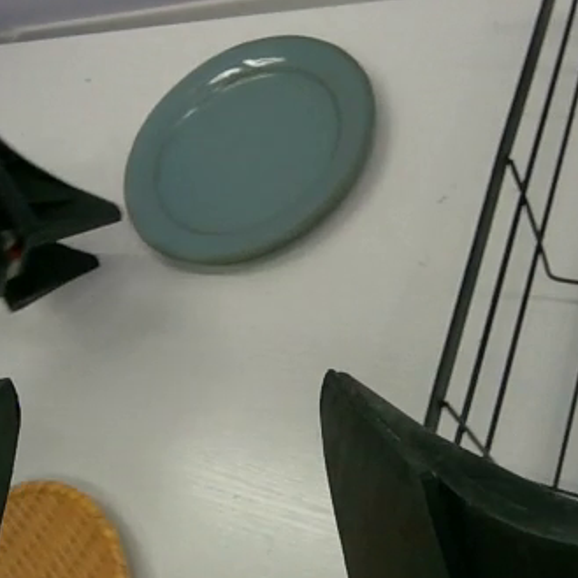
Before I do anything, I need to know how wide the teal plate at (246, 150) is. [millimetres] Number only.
217
